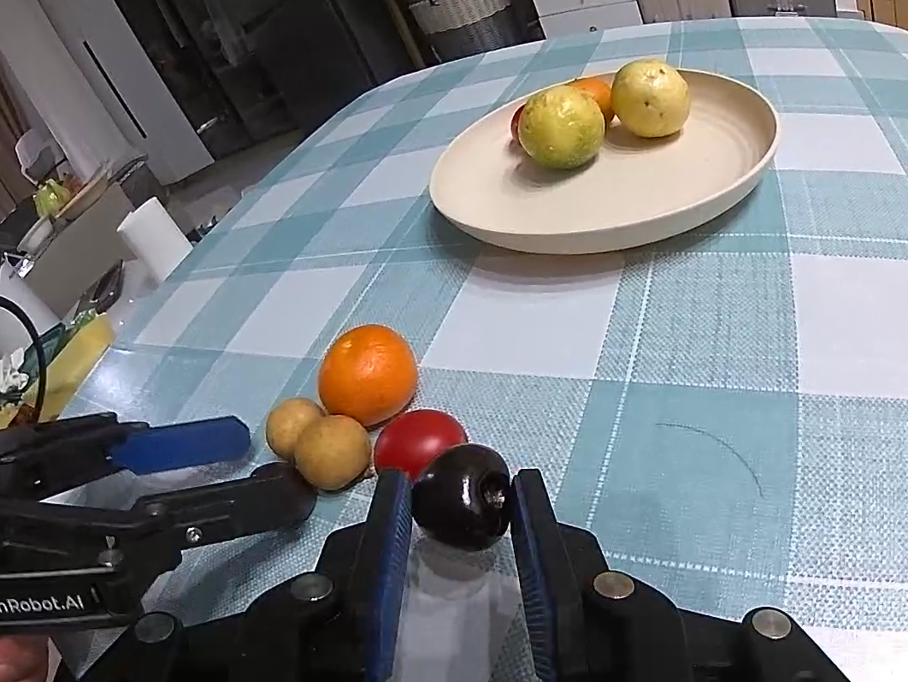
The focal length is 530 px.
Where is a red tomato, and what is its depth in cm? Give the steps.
Position in the image: (418, 439)
Endpoints: (376, 470), (451, 416)
Span in the image = √((451 - 376)² + (470 - 416)²) = 92 px
Real span ≈ 3.1 cm
Distance from the camera = focal length × real span / span in the image = 530 × 3.1 / 92 = 17.9 cm
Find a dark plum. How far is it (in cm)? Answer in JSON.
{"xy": [461, 507], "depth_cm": 11.1}
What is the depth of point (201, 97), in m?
2.336
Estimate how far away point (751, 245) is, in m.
0.197
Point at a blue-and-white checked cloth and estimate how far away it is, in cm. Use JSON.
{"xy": [816, 409], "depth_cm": 14.0}
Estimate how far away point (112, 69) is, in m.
2.267
